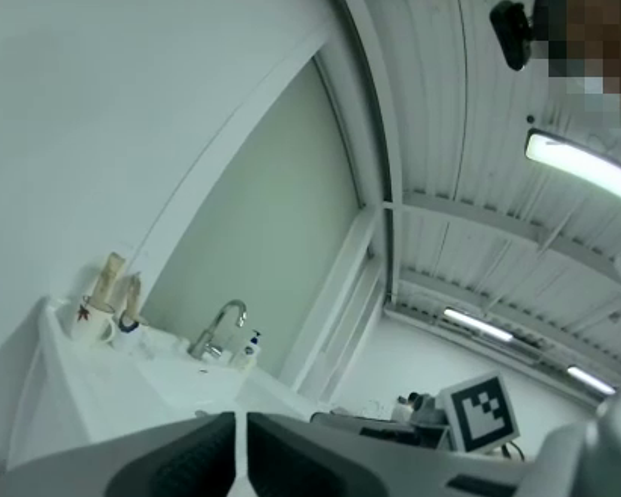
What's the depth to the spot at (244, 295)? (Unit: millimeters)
1150mm from the camera.
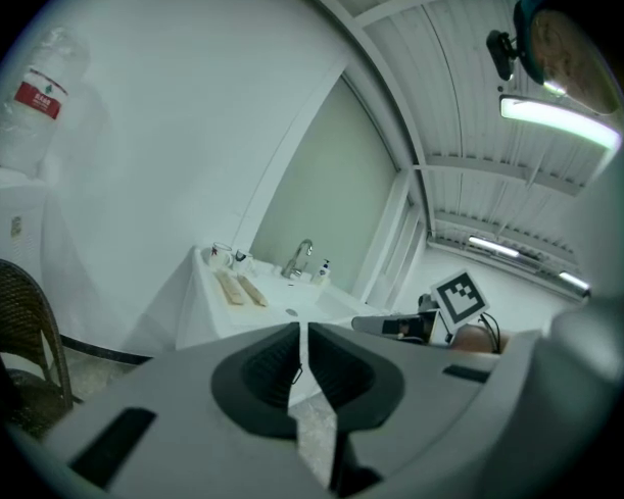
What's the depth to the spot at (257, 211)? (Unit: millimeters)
721mm from the camera.
